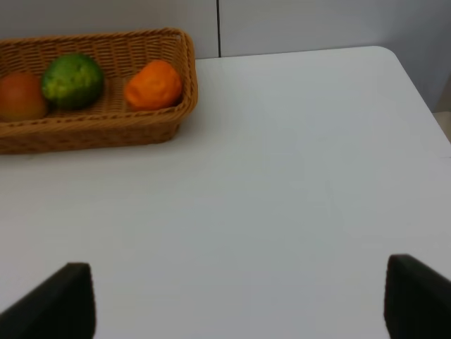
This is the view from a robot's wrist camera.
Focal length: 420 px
the orange located at (x=153, y=90)_width (cm)	7.0
distance camera to the tan basket located at (x=108, y=123) (cm)	48.5
the orange located at (x=153, y=90) distance from lens (cm)	51.4
